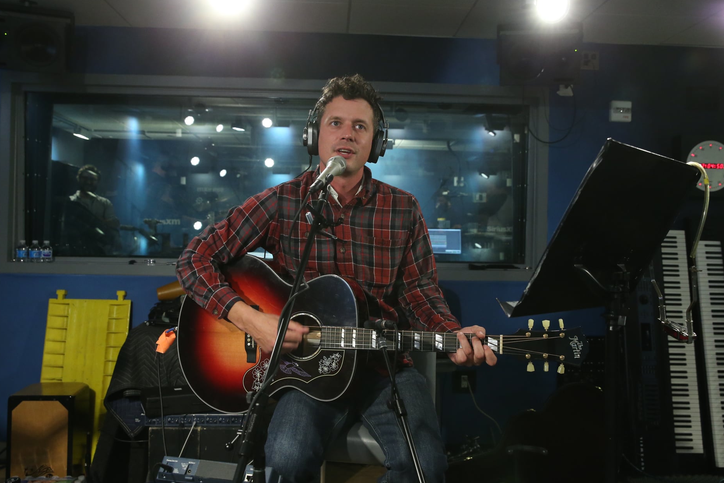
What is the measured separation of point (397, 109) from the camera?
3.67 meters

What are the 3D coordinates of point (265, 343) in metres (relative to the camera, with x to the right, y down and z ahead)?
(-0.34, 0.35, 1.86)

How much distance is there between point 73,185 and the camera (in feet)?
11.8

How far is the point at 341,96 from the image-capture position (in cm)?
212

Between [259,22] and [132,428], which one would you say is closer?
[132,428]

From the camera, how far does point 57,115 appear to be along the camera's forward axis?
3626 millimetres

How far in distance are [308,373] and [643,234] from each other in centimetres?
114

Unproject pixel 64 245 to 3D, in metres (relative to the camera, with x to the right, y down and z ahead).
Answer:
(-2.00, 0.03, 3.59)

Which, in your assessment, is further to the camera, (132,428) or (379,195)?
(132,428)

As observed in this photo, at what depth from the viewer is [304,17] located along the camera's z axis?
323cm

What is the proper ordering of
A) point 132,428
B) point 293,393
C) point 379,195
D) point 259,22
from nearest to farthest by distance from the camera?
1. point 293,393
2. point 379,195
3. point 132,428
4. point 259,22

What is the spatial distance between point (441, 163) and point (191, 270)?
222 centimetres

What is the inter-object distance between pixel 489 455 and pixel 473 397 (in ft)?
2.80

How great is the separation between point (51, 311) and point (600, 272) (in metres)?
3.20

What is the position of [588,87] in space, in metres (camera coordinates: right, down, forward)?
(1.53, -1.04, 3.56)

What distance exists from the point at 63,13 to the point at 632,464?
4.25 metres

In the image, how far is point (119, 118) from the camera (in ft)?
11.9

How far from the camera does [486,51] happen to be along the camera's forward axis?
3.51 metres

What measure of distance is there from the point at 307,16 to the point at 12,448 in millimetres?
2851

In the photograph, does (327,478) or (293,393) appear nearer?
(293,393)

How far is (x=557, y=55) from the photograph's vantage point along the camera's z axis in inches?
125

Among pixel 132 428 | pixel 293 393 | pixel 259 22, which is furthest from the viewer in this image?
pixel 259 22

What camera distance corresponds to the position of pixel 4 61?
3100 mm
